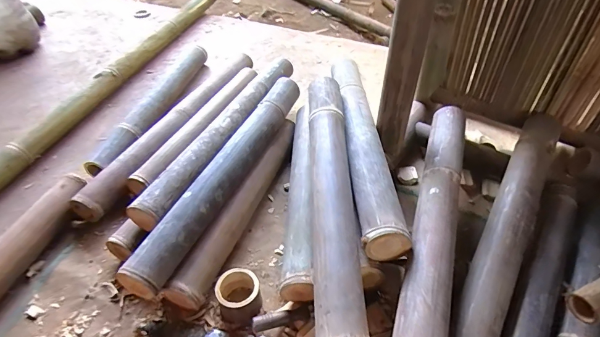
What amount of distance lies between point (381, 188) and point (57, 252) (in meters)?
0.68

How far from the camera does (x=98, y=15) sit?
5.059 feet

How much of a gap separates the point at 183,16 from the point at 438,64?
107.4 cm

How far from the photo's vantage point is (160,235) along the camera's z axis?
24.56 inches

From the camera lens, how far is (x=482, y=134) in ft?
3.22

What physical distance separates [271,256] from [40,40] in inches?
52.50

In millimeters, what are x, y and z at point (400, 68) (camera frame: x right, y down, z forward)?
(196, -196, 708)

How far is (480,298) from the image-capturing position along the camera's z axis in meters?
0.57

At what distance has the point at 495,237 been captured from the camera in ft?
2.10

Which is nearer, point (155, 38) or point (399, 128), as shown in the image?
point (399, 128)

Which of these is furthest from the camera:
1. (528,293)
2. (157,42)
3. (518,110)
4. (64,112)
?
(157,42)

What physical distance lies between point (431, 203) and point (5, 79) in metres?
1.46

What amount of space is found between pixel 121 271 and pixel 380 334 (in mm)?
439

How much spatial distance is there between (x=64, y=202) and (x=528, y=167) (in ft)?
3.17

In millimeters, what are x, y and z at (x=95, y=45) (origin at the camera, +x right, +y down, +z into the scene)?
(-805, -486, 1429)

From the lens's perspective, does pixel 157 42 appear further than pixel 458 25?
Yes

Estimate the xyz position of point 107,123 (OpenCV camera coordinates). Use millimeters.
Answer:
(-554, -129, 1044)

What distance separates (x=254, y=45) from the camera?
1420 mm

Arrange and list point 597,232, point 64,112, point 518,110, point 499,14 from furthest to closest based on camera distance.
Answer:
1. point 64,112
2. point 518,110
3. point 499,14
4. point 597,232

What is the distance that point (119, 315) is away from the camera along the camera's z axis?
0.66m

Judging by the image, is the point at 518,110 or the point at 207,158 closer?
the point at 207,158

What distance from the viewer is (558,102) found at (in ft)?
2.63

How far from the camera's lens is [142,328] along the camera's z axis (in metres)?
0.64
